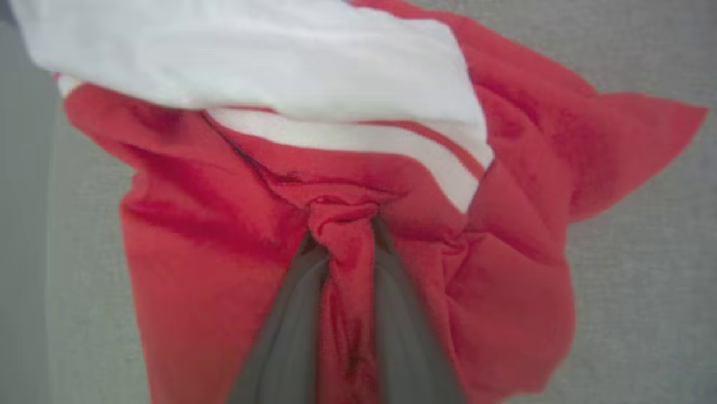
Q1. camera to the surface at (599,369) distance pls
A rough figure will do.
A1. The camera depth at the surface at (599,369) is 11 cm.

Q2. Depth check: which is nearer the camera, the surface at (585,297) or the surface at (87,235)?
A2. Comparing the surface at (585,297) with the surface at (87,235), the nearer to the camera is the surface at (585,297).

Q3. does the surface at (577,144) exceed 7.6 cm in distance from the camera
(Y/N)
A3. Y

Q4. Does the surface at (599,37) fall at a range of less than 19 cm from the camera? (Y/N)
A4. Y

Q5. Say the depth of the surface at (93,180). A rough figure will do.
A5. In this image, the depth of the surface at (93,180) is roughly 14 cm.

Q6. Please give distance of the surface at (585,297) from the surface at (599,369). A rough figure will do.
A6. The surface at (585,297) and the surface at (599,369) are 3 cm apart.

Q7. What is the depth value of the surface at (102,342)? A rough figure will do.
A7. The camera depth at the surface at (102,342) is 14 cm.

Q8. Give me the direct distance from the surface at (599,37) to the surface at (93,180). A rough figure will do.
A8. The direct distance between the surface at (599,37) and the surface at (93,180) works out to 25 cm.

